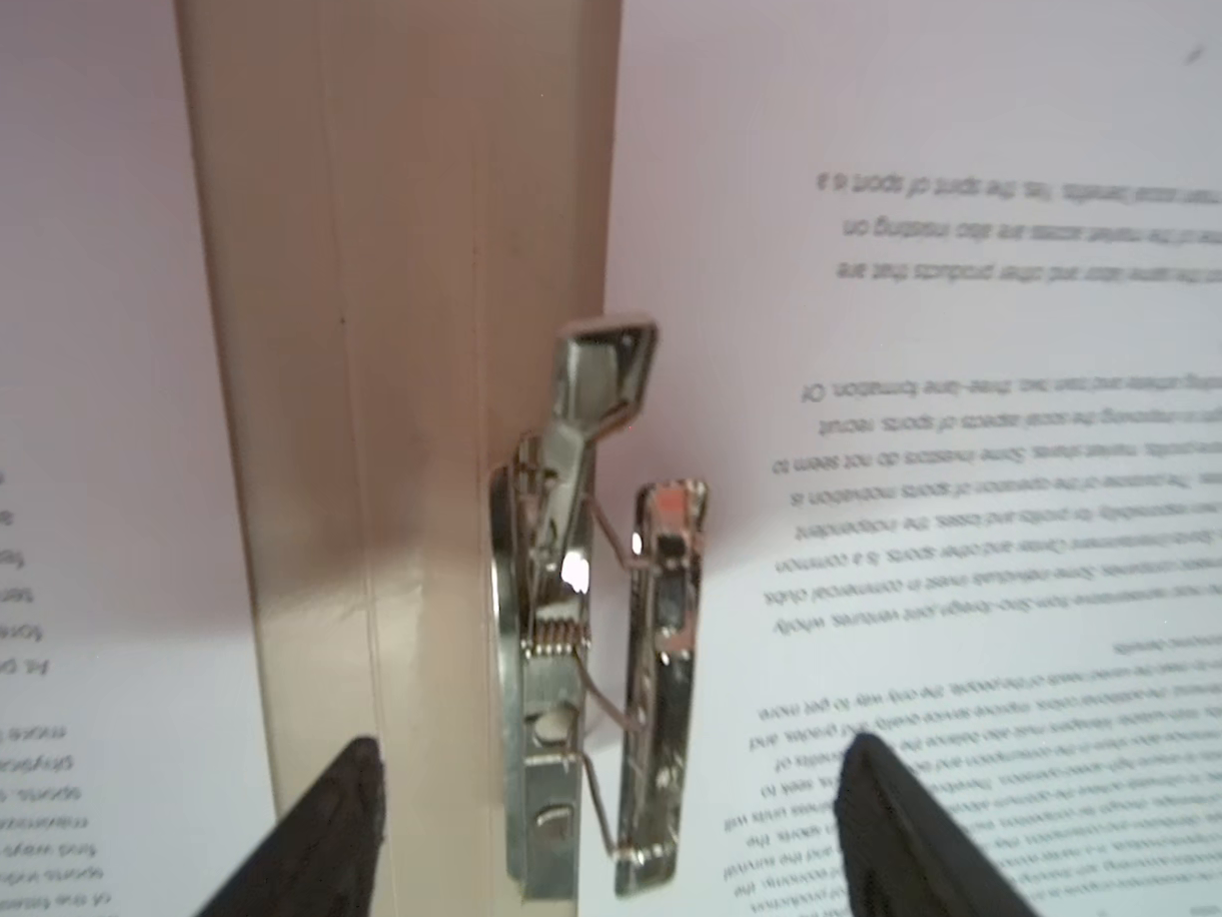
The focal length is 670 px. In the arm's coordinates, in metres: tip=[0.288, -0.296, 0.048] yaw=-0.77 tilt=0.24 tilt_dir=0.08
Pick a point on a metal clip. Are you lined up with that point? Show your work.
Metal clip: at (542, 513)
Spot straight below the gripper: (570, 662)
Gap right in the image ≈ -0.004 m
Gap up in the image ≈ 0.028 m
Image right, in the arm's axes = (cos(yaw), sin(yaw)) = (cos(-0.77), sin(-0.77)) = (0.718, -0.696)
Image up, in the arm's axes = (-sin(yaw), cos(yaw)) = (0.696, 0.718)
Move = gap right × image right + gap up × image up = -0.004 × (0.718, -0.696) + 0.028 × (0.696, 0.718) = (0.017, 0.023) m
Goal = tip + move = (0.288, -0.296) + (0.017, 0.023) = (0.305, -0.273) m
Length of the move = √(0.017² + 0.023²) = 0.029 m
Lined up (within 0.02 m)? 0.029 ≥ 0.02, so no
